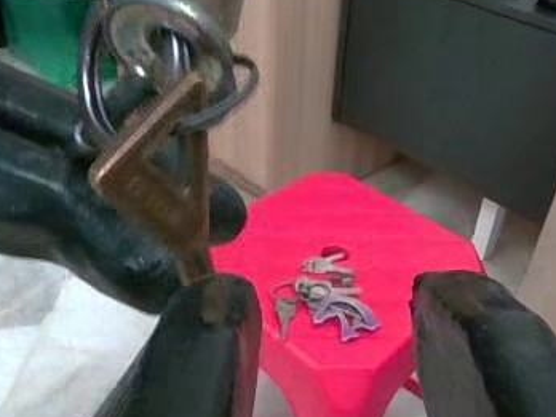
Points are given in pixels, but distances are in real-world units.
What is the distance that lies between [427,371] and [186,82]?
0.060 m

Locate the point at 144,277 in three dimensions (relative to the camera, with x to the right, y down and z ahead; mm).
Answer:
(-26, 14, 129)

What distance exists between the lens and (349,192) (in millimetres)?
804

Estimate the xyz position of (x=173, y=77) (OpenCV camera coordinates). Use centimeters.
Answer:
(-1.7, -2.2, 11.0)

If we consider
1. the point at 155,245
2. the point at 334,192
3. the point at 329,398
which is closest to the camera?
the point at 155,245

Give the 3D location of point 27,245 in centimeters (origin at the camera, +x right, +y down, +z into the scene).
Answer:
(-5.0, 0.8, 13.2)

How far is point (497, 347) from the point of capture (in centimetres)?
6.9

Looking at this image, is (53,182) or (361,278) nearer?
(53,182)

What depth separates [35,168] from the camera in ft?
0.422

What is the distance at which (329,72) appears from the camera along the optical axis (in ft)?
4.418

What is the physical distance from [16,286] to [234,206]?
1271 millimetres

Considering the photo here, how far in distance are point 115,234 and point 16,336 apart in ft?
3.867

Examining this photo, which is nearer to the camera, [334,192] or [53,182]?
[53,182]

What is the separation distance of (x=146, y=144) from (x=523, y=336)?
0.211 feet

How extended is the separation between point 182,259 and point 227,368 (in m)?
0.056

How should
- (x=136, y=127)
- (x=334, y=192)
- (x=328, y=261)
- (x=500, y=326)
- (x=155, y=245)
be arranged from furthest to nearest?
(x=334, y=192) → (x=328, y=261) → (x=155, y=245) → (x=136, y=127) → (x=500, y=326)

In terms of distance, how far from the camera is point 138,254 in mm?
128

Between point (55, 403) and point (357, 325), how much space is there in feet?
2.217

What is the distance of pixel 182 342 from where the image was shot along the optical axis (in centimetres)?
7.3

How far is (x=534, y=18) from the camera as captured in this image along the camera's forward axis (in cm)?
97.9

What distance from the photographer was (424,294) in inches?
3.72

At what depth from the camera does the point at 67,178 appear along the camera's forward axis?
12.9 cm

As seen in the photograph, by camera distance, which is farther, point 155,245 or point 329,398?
point 329,398
